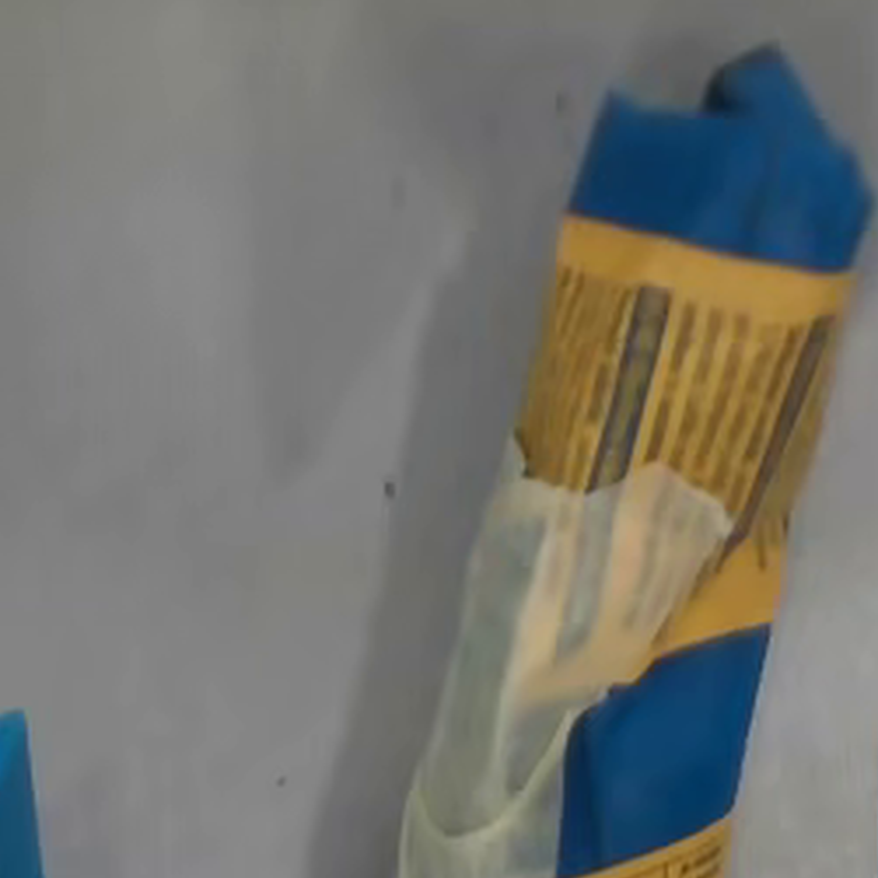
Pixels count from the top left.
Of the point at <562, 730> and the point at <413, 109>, the point at <562, 730> is higher.
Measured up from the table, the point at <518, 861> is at 32 mm.
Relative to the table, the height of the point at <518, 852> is 32 mm.
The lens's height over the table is 232 mm.
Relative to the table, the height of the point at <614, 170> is 25 mm.
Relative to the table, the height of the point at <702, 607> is 20 mm.
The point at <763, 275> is 36 mm above the table.
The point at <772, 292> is 35 mm above the table.
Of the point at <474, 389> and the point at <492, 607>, the point at <474, 389> is lower.
